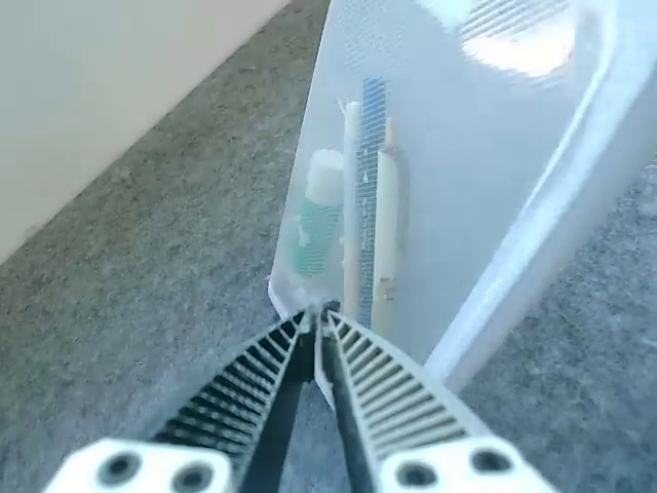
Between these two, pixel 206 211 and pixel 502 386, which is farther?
pixel 206 211

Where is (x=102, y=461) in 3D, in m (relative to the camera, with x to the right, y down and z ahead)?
(-0.036, 0.035, 0.074)

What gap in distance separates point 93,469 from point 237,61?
1.625ft

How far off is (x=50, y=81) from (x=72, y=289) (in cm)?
18.3

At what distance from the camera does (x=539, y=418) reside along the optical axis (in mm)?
217

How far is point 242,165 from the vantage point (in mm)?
396

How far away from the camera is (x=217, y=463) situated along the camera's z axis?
73mm

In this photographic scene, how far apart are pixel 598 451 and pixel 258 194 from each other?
272mm

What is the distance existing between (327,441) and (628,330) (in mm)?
159

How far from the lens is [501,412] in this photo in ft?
0.733

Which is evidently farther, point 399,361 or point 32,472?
point 32,472

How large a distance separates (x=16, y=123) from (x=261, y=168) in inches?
8.61

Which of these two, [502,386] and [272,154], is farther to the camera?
[272,154]

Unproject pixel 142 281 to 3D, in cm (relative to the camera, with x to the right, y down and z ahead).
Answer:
(-13.9, 2.9, 35.3)

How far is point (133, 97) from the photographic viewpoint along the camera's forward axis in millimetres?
458

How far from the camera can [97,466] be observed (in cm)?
7.3

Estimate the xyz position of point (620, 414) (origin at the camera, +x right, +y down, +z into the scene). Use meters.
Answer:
(0.132, 0.076, 0.208)

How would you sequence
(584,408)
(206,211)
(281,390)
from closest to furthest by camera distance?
1. (281,390)
2. (584,408)
3. (206,211)

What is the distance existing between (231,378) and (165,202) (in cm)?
33.3

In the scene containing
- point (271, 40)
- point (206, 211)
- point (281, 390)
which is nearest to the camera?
point (281, 390)

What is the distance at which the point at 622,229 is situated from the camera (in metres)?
0.256

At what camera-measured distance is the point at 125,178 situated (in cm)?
44.5

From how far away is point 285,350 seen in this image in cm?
11.1
